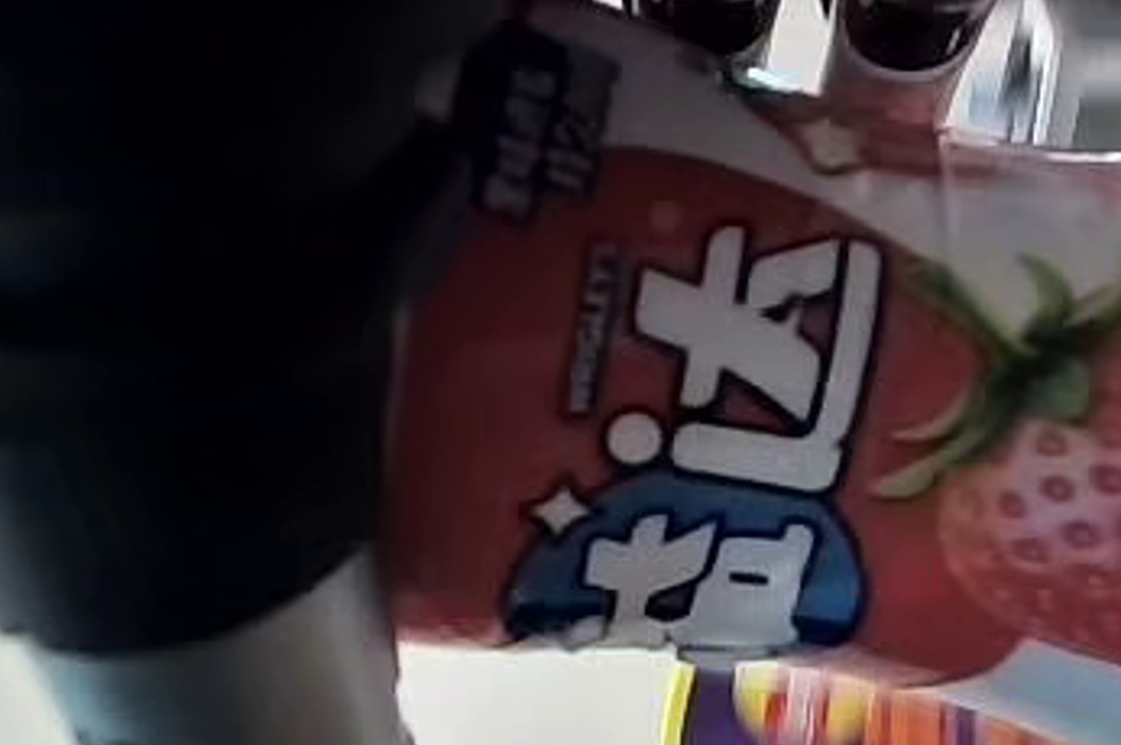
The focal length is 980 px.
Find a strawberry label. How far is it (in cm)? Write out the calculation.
Location: (1057, 438)
Edge pixels: (880, 675), (969, 145)
Span in pixels = √((969 - 880)² + (675 - 145)²) = 537 px
Physical span ≈ 5.3 cm
Distance from the camera = focal length · physical span / span in pixels = 980 · 5.3 / 537 = 9.7 cm
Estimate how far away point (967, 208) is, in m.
0.091
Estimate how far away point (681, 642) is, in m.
0.095
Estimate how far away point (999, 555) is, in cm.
9.5
